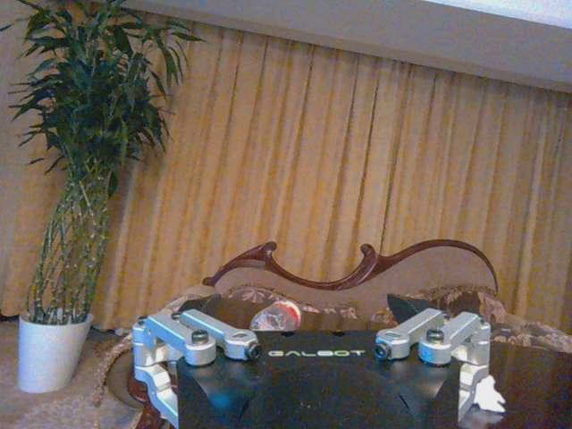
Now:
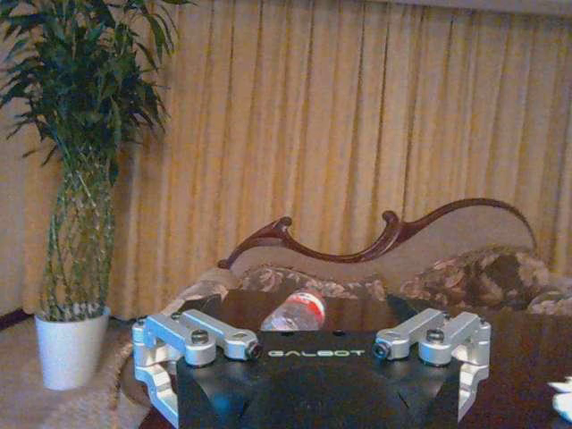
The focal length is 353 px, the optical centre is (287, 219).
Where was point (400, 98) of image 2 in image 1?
[385, 143]
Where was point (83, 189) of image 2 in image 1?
[83, 198]
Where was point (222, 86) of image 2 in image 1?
[223, 115]
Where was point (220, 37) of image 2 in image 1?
[225, 71]
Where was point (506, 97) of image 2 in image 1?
[479, 151]
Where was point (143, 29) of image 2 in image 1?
[156, 59]
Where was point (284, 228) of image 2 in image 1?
[269, 252]
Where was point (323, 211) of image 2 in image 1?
[307, 240]
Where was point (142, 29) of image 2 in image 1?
[155, 59]
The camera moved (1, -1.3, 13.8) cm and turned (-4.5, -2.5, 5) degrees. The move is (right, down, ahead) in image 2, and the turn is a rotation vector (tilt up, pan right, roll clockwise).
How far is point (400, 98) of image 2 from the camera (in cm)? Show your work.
Match in image 1: (385, 143)
Lens distortion: small
Without the rotation = (385, 143) rotated by (4.5, 2.5, -5) degrees = (396, 103)
Parallax in y = 103 − 98 = 5 px, too small to triangulate
Estimated depth ≈ 232.0 cm
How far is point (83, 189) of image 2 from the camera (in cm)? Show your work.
Match in image 1: (83, 198)
Lens distortion: small
Without the rotation = (83, 198) rotated by (4.5, 2.5, -5) degrees = (100, 188)
Parallax in x = 100 − 83 = 17 px
Pixels from centre = 100 − 287 = -187 px
Depth = (focal length × move right − pixels from centre × move ahead) / parallax = (353 × 1 − (-187) × 13.8) / 17 = (353 − (-2580.6)) / 17 = 2933.6 / 17 = 172.6 cm
